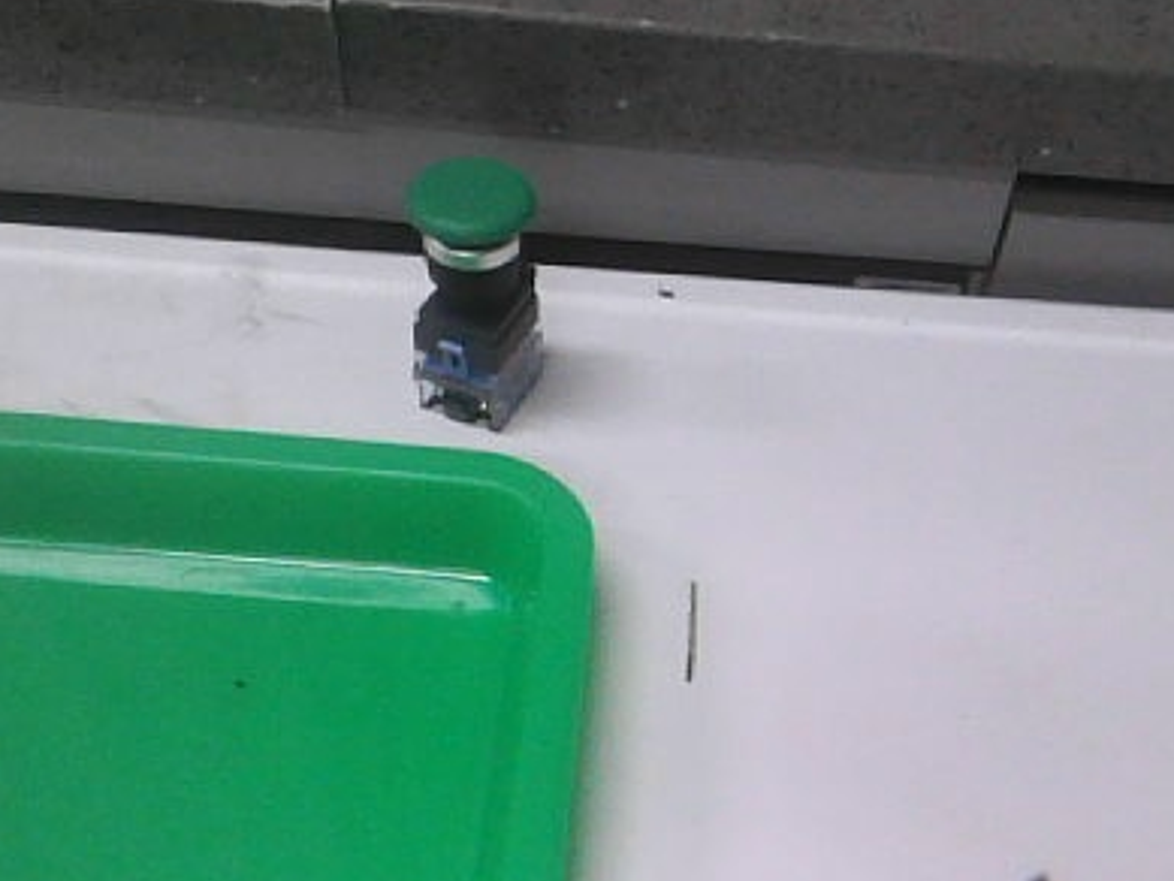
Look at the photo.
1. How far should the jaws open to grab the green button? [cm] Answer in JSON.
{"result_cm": 3.6}
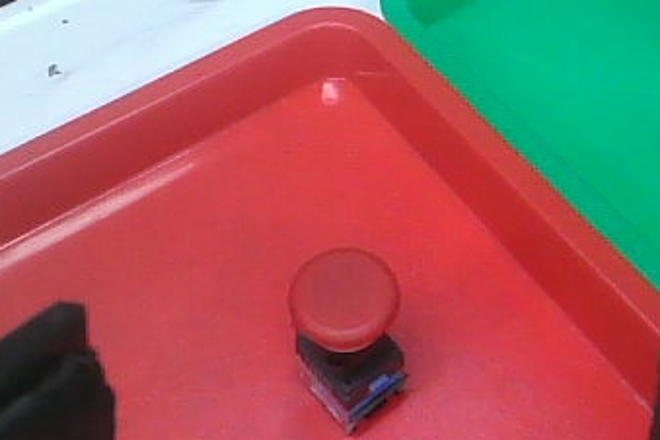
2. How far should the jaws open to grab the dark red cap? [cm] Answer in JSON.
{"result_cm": 3.6}
